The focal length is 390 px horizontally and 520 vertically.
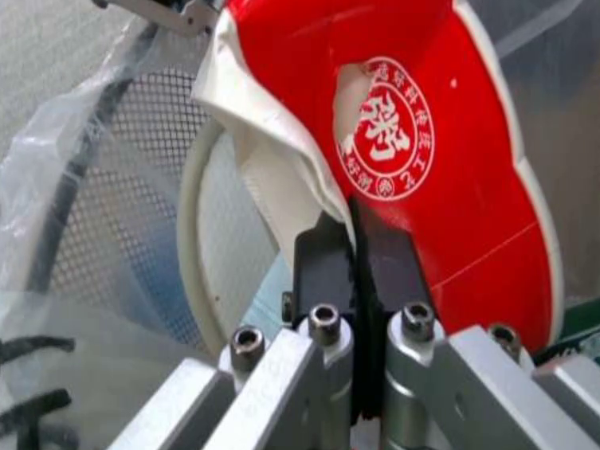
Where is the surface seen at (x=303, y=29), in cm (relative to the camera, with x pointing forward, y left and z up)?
(11.6, -0.1, 4.5)

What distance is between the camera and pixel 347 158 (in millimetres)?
127

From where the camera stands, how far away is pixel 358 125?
127mm

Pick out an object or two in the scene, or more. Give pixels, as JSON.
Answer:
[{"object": "crumpled red paper container", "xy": [422, 111]}]

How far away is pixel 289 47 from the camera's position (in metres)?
0.12

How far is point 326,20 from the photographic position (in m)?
0.12

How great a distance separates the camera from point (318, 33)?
117mm

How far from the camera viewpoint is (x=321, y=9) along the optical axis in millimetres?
116

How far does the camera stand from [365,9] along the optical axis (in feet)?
0.39

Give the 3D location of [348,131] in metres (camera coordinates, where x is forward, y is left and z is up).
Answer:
(0.128, -0.016, 0.023)

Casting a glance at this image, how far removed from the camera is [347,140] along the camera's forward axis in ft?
0.42
